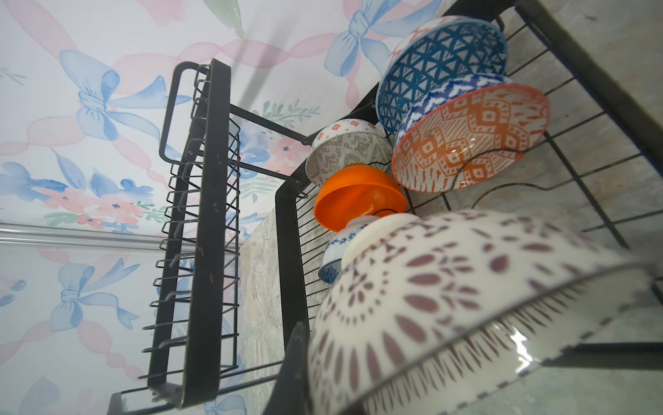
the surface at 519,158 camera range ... 20.8 cm.
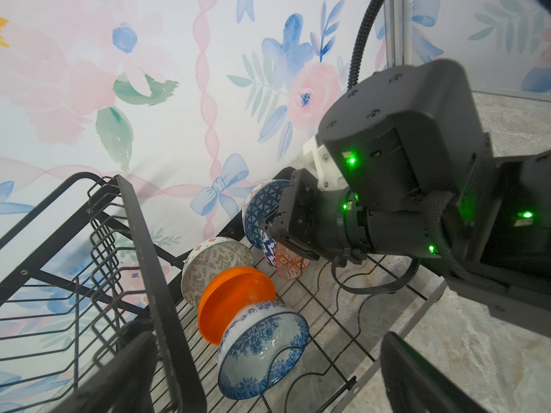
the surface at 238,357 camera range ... 29.3 cm.
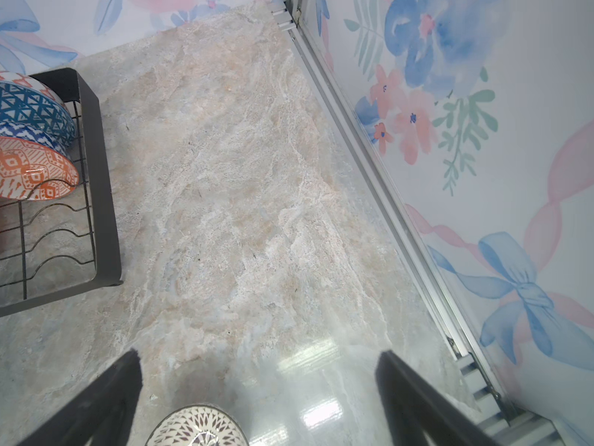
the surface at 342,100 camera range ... 48.4 cm.
